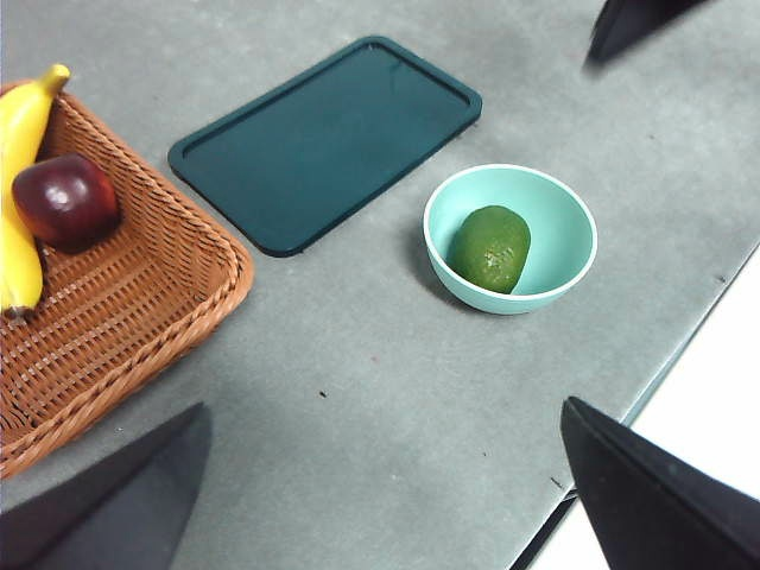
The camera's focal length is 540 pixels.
- Based on this wrist cam shot, is the avocado left of where the TCP is now?
A) Yes
B) No
- B
- In image space from the wrist cam, does the gripper go up or down toward the flat dark tray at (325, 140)?
A) up
B) down
- A
- From the tips of the fingers, how far forward along the approach axis is the basket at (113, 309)?
A) 2.9 inches
B) 5.3 inches
C) 9.8 inches
- C
- Tell me the sideways distance I'd have to cover to line up with the dark round fruit.
A) 8.7 inches left
B) 8.7 inches right
- A
- Should you shift left or right to be lined up with the banana?
A) left
B) right
- A
- in gripper frame, up/down to the banana?
A) 1.6 inches up
B) 1.6 inches down
- A
- how far is the dark round fruit in front of gripper along the direction its pointing
A) 19.7 inches
B) 10.2 inches
- B
- Relative to my gripper, is the basket on the left or the right?
A) right
B) left
- B
